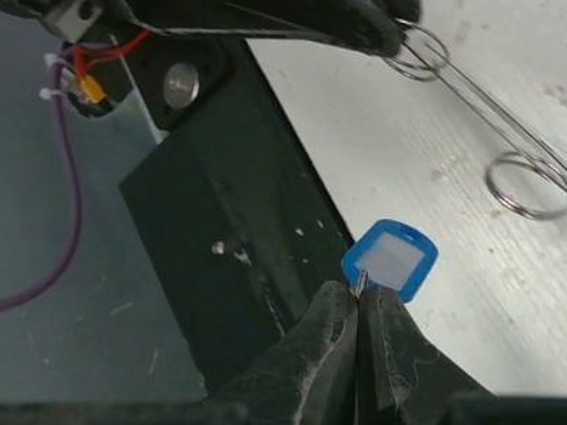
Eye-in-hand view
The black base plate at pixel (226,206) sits 38.9 centimeters from the camera.
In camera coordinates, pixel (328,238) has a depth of 34.5 centimeters.
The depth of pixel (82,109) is 47.7 centimeters.
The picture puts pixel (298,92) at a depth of 36.4 centimeters.
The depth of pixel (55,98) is 49.0 centimeters.
